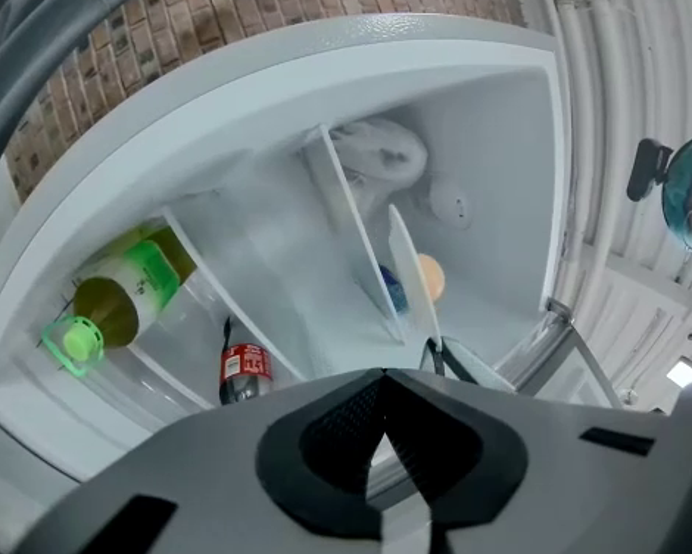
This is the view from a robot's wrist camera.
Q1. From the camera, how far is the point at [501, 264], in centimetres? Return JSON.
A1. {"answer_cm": 35.3}

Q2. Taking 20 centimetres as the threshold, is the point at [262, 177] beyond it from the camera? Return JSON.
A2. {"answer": true}

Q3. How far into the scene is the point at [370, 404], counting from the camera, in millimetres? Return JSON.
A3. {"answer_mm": 95}

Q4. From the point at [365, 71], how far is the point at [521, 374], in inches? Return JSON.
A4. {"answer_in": 17.3}

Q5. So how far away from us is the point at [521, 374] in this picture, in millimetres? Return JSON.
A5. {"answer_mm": 282}

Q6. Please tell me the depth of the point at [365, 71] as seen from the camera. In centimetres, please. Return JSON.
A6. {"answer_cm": 10.1}

